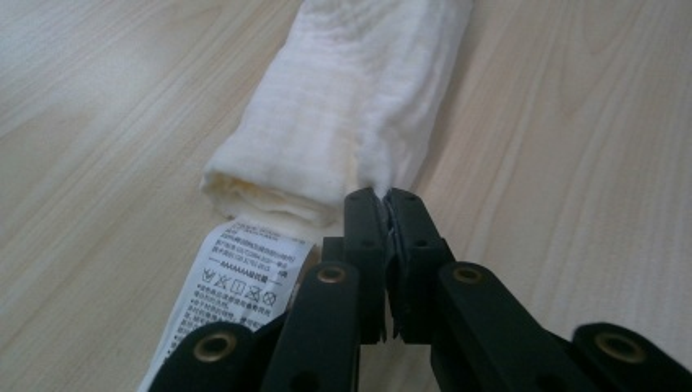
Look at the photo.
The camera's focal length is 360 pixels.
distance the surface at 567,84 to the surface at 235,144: 139mm
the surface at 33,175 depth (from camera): 134mm
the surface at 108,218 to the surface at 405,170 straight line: 106mm
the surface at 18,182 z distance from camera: 133mm
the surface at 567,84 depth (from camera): 151mm
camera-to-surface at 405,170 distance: 111mm
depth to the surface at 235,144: 116mm
